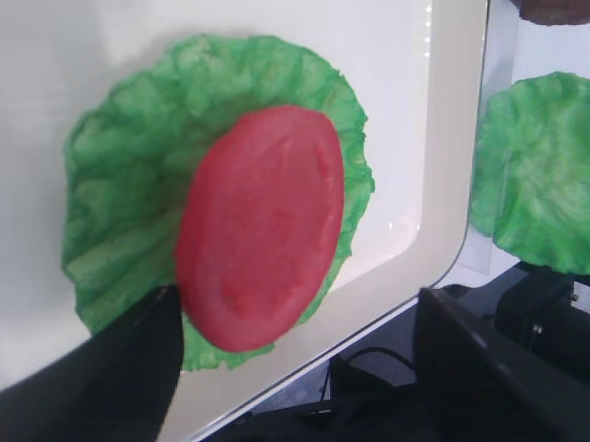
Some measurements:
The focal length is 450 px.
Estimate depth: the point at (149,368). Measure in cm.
Roughly 9.7 cm.
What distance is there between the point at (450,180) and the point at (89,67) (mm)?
~188 mm
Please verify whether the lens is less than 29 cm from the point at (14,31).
yes
